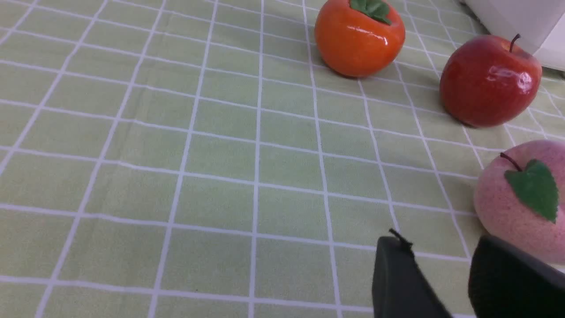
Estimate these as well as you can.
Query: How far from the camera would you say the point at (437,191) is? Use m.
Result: 0.277 m.
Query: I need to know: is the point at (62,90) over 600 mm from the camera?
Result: No.
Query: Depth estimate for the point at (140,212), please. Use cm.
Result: 21.0 cm.
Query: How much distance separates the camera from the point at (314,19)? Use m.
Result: 0.416 m.
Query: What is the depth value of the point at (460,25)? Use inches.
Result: 19.9 in.
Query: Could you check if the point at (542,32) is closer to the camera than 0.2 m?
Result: No.
